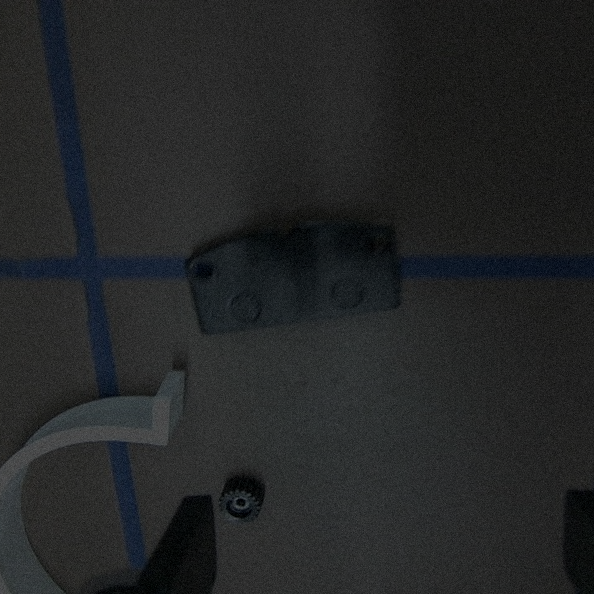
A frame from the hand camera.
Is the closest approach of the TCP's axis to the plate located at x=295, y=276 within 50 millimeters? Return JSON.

{"value": false}

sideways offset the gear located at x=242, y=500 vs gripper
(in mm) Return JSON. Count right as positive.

{"right_mm": -64}

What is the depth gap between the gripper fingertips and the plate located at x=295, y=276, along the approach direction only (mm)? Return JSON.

{"value_mm": 88}

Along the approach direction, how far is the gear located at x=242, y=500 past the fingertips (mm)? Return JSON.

{"value_mm": 124}

